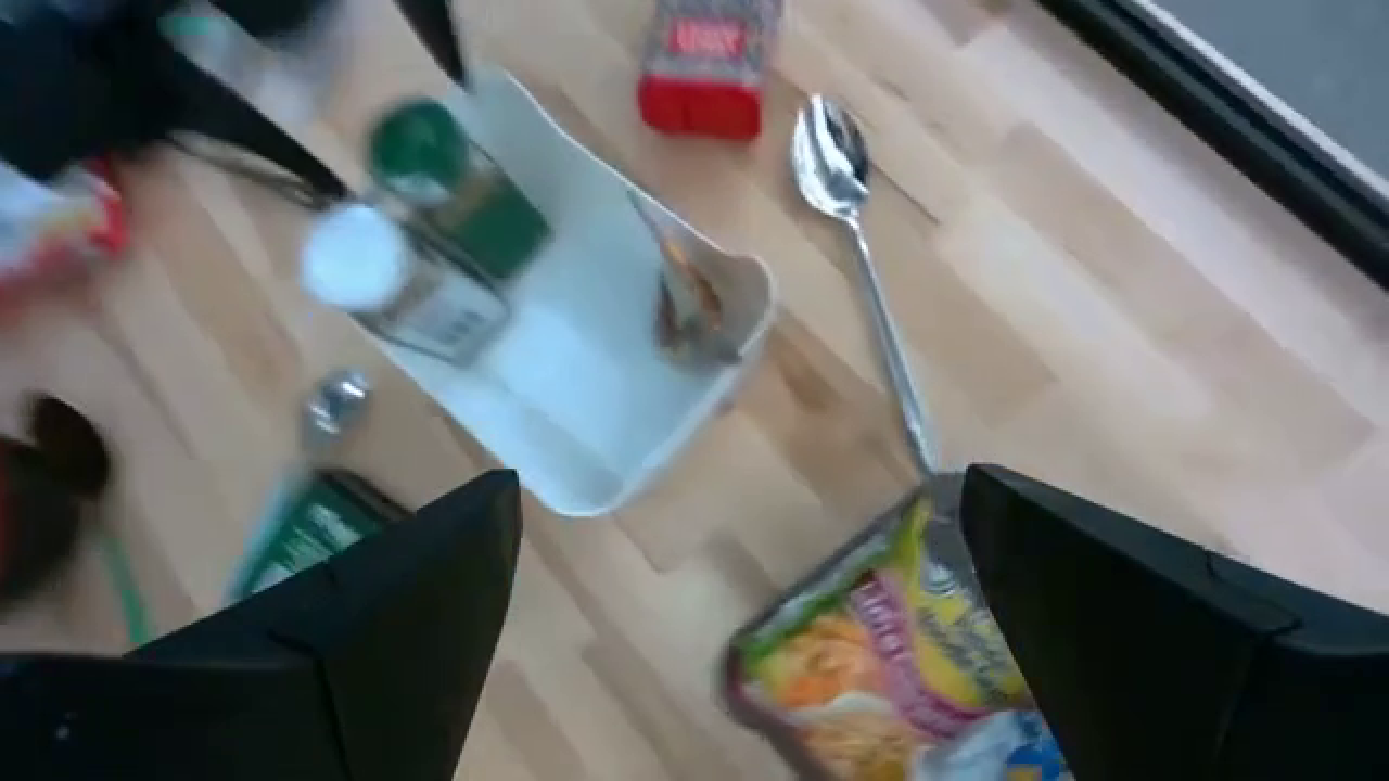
> Ignore everything else; how wide is the green-lidded spice jar at (430,170)? Report lengths in centimetres. Number only.
4.1
> Camera-to-small spoon at (827,142) range? Report lengths in centimetres. Number only.
37.2
> Any idea how far the small spoon at (827,142) is from the green-lidded spice jar at (430,170)? Report lengths in centimetres. Number only.
20.0
